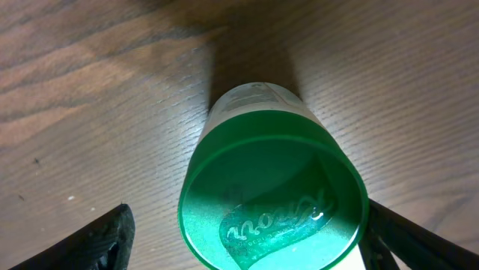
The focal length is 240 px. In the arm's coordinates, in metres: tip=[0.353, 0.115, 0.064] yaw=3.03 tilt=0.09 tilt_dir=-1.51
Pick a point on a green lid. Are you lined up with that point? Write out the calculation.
Green lid: at (273, 205)
Where the gripper would land: (236, 223)
Error right in the picture ≈ 0.012 m
Error up in the picture ≈ 0.015 m
Picture right, in the arm's axes = (cos(yaw), sin(yaw)) = (cos(3.03), sin(3.03)) = (-0.994, 0.111)
Picture up, in the arm's axes = (-sin(yaw), cos(yaw)) = (-0.111, -0.994)
Move = error right × picture right + error up × picture up = 0.012 × (-0.994, 0.111) + 0.015 × (-0.111, -0.994) = (-0.014, -0.014) m
Goal = tip + move = (0.353, 0.115) + (-0.014, -0.014) = (0.339, 0.101) m
Length of the move = √((-0.014)² + (-0.014)²) = 0.01980 m
Lined up (within 0.02 m)? 0.01980 < 0.02, so yes
